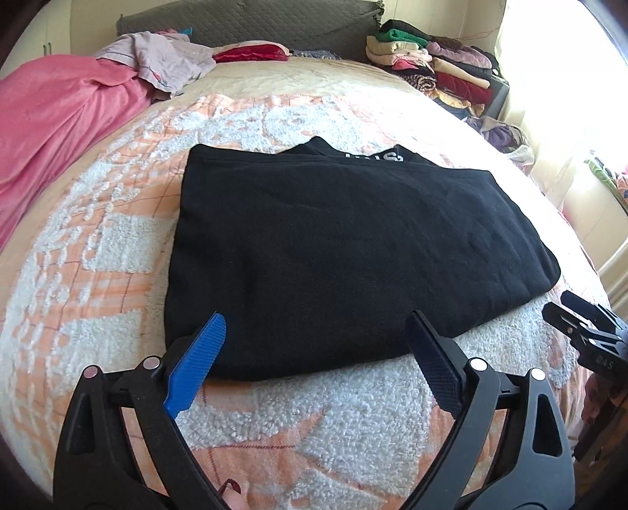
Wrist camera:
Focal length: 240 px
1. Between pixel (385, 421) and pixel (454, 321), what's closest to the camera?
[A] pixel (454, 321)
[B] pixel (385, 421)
[B] pixel (385, 421)
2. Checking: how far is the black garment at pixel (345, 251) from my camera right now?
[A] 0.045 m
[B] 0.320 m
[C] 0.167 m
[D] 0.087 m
[C] 0.167 m
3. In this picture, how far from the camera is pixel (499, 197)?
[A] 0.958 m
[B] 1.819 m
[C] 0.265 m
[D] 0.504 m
[C] 0.265 m
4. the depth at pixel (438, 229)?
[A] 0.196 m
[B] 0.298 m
[A] 0.196 m
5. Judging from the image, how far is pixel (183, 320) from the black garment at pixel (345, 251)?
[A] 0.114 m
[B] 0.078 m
[A] 0.114 m
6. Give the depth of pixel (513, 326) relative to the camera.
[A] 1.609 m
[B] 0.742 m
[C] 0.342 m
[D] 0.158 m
[D] 0.158 m
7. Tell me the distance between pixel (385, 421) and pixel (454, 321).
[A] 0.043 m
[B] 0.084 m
[B] 0.084 m
